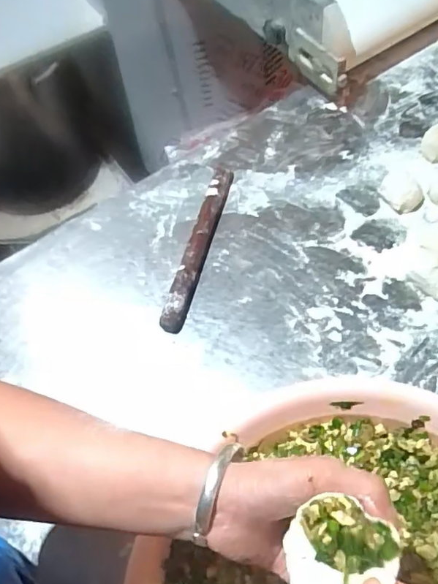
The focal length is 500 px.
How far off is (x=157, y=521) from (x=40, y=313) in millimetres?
436

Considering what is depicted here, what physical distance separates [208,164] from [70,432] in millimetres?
538

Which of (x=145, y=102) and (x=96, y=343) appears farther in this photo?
(x=145, y=102)

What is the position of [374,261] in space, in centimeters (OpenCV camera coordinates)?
(20.1, -3.9, 63.5)

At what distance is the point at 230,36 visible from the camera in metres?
1.240

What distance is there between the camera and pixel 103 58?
122.0 cm

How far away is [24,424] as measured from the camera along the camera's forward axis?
0.308m

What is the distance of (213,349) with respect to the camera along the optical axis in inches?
23.81

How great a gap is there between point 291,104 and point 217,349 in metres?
0.420

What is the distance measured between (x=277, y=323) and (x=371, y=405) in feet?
0.678

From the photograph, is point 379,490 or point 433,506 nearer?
point 379,490

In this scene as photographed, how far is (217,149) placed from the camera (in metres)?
0.777

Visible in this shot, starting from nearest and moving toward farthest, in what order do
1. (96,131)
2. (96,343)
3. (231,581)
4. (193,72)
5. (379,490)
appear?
(379,490), (231,581), (96,343), (193,72), (96,131)

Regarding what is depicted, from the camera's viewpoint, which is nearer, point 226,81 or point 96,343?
point 96,343

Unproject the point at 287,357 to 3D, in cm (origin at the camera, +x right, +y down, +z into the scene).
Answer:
(8.1, 7.9, 58.4)

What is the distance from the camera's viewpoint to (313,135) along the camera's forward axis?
762 mm

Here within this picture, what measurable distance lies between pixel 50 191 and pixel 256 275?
2.927 ft

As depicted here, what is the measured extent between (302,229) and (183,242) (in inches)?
6.32

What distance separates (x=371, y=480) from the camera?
0.263m

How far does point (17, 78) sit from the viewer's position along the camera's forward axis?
3.806ft

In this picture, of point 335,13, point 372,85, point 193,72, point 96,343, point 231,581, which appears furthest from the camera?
point 193,72

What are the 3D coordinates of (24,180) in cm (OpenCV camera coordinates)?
(-47.2, -26.7, 135.5)

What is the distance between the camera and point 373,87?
80.8cm
